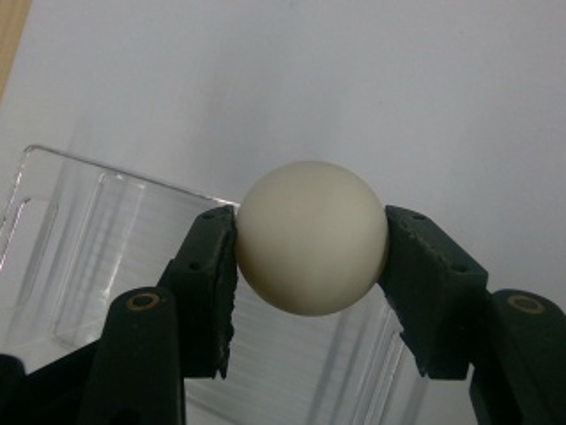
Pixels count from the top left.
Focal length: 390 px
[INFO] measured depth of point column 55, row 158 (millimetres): 337
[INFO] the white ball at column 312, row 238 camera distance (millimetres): 79
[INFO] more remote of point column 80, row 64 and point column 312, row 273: point column 80, row 64
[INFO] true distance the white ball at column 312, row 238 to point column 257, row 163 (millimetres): 225
